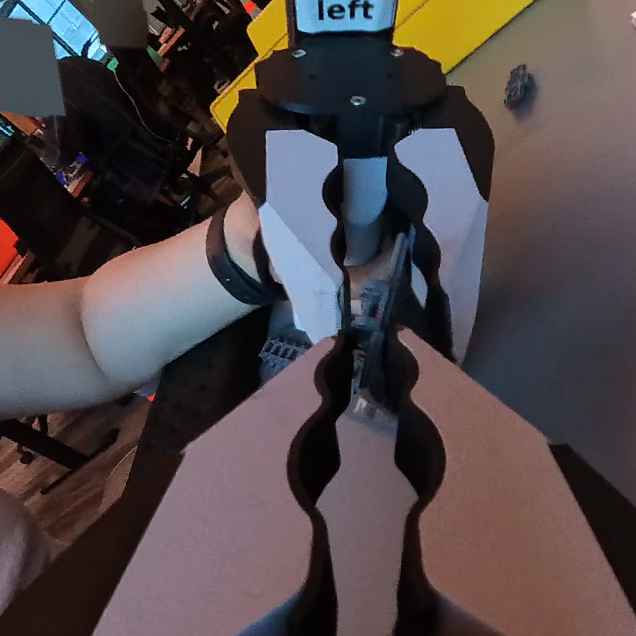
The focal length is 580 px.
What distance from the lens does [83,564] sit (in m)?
0.076

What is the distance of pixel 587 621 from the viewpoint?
0.061 meters

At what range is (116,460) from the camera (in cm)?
245.5

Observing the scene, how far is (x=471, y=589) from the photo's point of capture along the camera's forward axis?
6.7cm

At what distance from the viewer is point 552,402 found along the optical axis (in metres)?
0.196

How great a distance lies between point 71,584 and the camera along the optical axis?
0.073m

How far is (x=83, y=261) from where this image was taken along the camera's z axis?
2578 millimetres

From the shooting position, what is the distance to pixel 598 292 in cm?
21.3

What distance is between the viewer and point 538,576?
68mm
